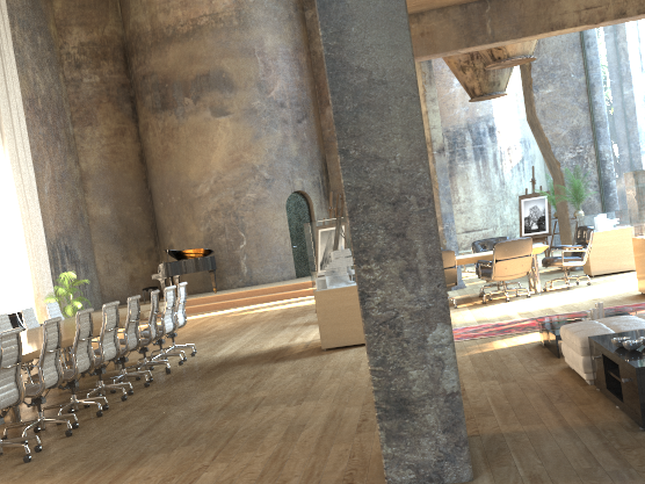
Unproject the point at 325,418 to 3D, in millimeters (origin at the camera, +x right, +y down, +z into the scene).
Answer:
(24, 1334, 7682)

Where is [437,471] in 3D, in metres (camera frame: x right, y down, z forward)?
(0.60, 1.19, 5.30)

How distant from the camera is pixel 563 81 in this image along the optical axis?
19.1 m

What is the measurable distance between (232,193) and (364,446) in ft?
67.3

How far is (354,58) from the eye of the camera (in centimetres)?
529

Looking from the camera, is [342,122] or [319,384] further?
[319,384]

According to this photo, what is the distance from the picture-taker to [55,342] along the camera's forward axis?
8.76 meters

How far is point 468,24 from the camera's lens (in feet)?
42.1

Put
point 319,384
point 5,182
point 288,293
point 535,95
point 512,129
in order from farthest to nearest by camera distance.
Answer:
point 512,129, point 288,293, point 5,182, point 535,95, point 319,384

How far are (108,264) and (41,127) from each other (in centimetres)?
446

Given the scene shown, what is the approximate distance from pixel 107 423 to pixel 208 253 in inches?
672

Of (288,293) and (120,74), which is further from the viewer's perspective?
(120,74)

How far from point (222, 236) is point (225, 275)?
104 centimetres

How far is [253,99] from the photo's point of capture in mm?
26797

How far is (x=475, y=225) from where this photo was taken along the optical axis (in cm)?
2623

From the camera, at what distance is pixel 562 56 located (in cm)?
1909

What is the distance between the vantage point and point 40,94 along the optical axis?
25.0 m

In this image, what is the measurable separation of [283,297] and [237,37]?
23.6 ft

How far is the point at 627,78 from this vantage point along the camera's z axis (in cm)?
2868

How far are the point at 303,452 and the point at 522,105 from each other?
21.7 m

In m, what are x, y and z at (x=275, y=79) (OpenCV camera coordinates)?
(-1.25, -4.22, 27.10)

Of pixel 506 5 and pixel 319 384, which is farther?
pixel 506 5

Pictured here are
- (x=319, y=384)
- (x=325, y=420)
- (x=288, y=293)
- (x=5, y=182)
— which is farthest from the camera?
(x=288, y=293)
